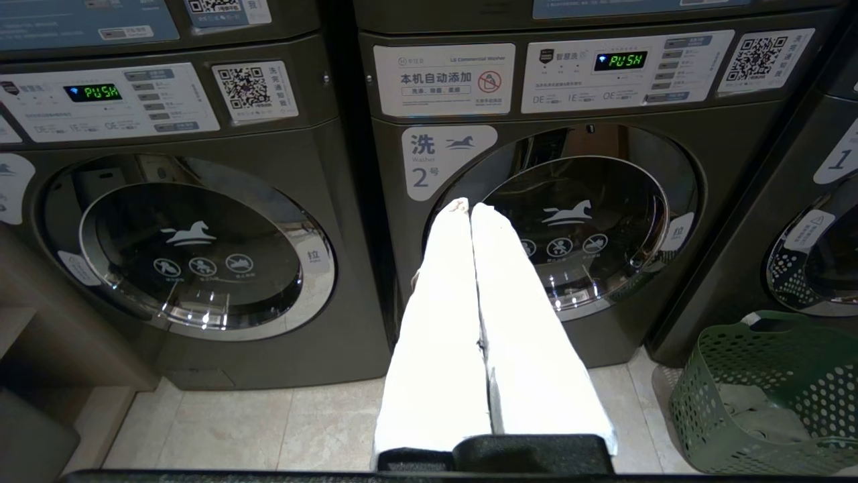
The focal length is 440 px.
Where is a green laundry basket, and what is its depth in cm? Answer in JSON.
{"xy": [796, 363], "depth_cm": 112.3}
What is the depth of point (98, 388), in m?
1.366
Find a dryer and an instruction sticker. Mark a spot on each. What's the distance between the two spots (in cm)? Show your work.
Dryer: at (585, 118), depth: about 68.3 cm
Instruction sticker: at (439, 79), depth: about 63.3 cm
Difference in the image plane: about 23.1 cm
Depth difference = 68.3 - 63.3 = 5.0 cm
Total distance = sqrt(difference in the image plane^2 + depth difference^2) = sqrt(23.1^2 + 5.0^2) = 23.6 cm
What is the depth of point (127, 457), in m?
1.247
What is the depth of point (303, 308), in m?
1.032
